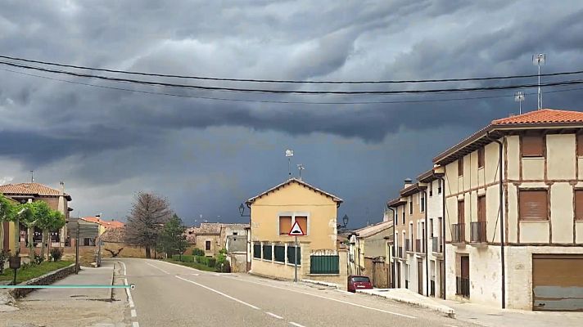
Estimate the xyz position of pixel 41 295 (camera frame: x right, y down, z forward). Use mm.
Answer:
(-9723, 5140, 26844)

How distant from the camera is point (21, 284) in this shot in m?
28.0

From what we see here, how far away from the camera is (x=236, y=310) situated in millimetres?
20766

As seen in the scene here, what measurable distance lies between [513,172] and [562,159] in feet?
5.91

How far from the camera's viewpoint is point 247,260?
6531 cm

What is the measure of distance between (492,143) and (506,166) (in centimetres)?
150

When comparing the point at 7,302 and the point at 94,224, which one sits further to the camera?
the point at 94,224

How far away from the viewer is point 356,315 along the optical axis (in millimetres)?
18656

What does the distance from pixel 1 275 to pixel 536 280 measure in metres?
23.3

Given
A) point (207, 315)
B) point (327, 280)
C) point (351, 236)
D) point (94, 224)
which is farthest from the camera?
point (351, 236)

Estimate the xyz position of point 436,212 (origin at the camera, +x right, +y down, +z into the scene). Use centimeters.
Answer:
(808, 271, 3838)

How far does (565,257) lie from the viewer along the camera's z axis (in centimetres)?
2486

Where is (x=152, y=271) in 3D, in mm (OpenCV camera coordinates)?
(-12140, 9418, 60406)

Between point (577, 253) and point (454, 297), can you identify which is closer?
point (577, 253)

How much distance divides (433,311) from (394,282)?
35.0 meters

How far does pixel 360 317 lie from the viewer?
18172 mm

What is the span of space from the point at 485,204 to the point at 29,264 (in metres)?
31.0

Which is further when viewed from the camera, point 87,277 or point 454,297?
point 87,277

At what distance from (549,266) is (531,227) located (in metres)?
1.54

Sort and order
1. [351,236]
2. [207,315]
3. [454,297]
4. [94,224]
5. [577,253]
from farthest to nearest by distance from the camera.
[351,236] > [94,224] > [454,297] > [577,253] > [207,315]

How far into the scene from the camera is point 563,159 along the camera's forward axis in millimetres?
25094

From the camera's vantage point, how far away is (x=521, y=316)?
22.1 metres

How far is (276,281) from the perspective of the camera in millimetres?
44031
